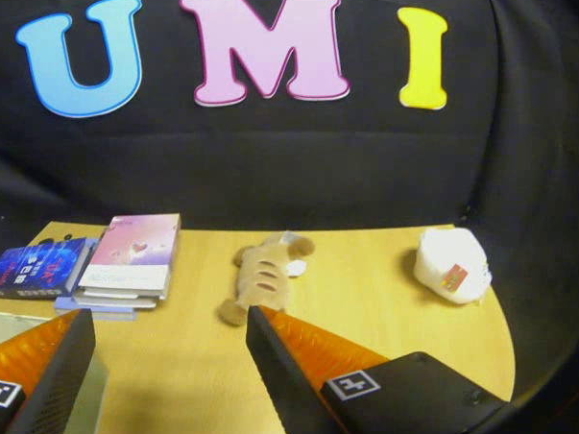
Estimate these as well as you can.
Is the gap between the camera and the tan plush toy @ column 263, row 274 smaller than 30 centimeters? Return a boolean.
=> false
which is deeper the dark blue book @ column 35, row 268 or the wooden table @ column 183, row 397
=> The farther one is the dark blue book.
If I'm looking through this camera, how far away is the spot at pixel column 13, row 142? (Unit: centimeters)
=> About 63.8 centimeters.
